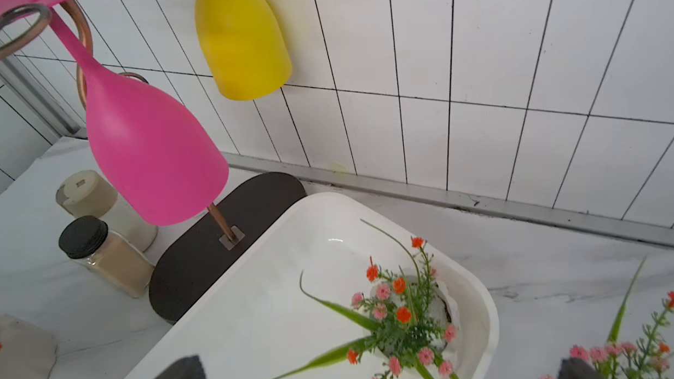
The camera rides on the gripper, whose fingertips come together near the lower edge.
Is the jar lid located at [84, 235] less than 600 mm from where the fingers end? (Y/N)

Y

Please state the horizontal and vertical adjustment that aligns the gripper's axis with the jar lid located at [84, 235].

left 315 mm and down 146 mm

